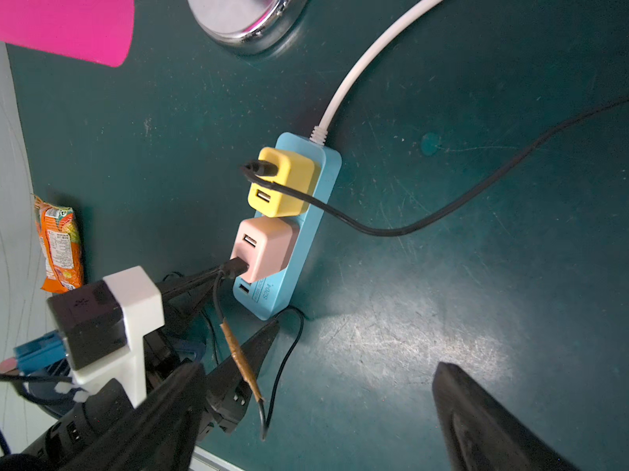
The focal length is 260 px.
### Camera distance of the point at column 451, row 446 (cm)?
I'd say 8.4 centimetres.

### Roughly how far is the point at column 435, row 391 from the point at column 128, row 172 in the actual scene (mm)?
The distance is about 442 millimetres.

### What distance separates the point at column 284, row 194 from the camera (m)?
That's 0.181 metres.

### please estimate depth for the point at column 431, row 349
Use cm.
Roughly 21.7 centimetres from the viewpoint.

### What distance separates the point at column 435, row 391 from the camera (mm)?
Roughly 92 millimetres.

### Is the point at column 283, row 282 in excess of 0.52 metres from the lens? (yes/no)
No

